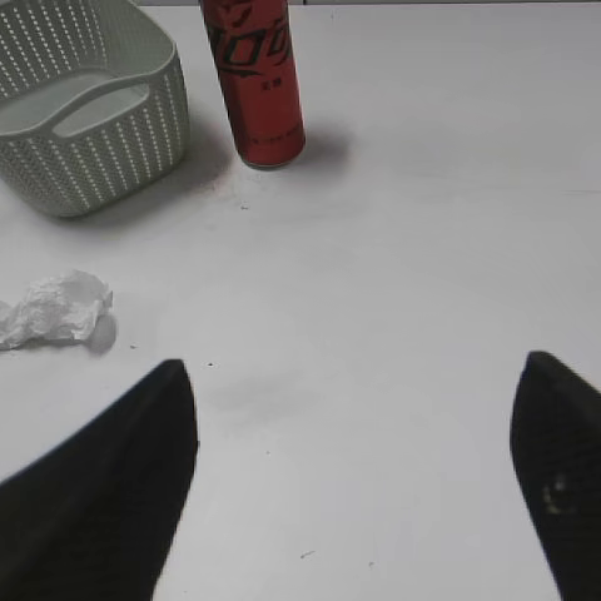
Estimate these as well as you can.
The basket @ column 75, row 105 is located 13.4 inches from the end effector's fingertips.
